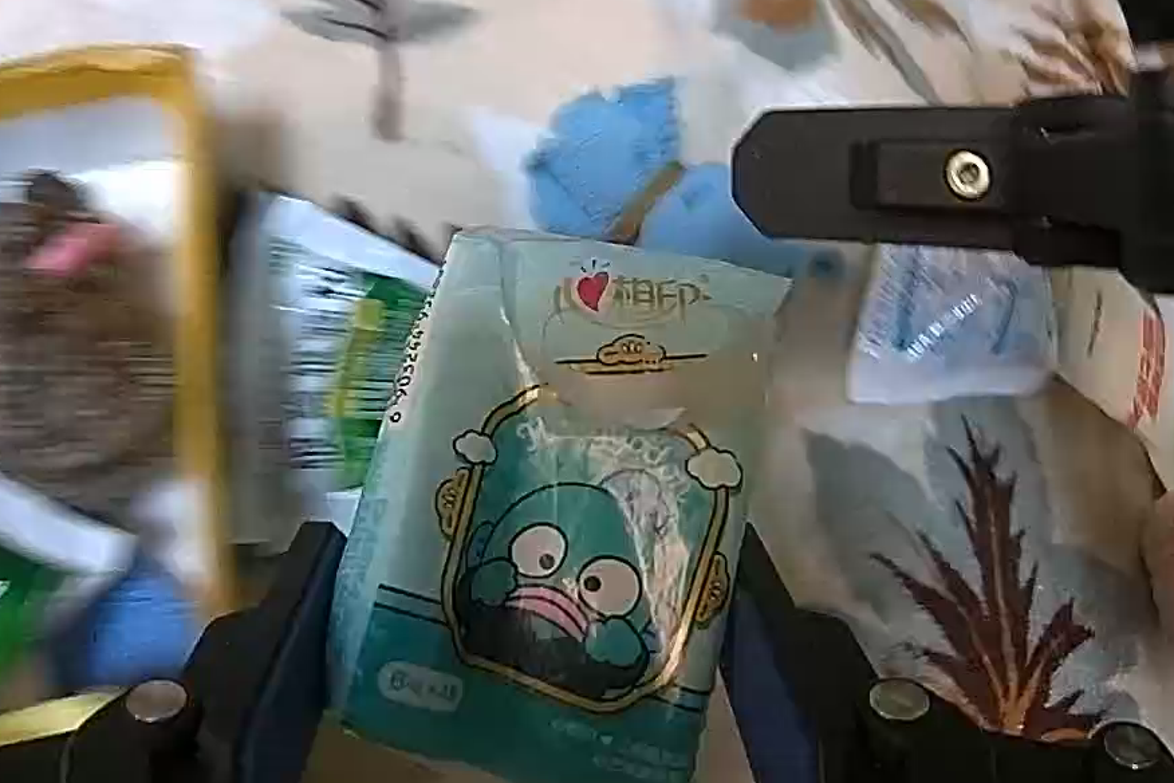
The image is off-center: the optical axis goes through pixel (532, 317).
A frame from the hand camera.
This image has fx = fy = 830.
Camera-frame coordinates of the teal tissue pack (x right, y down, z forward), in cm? (0.0, 3.3, 10.2)
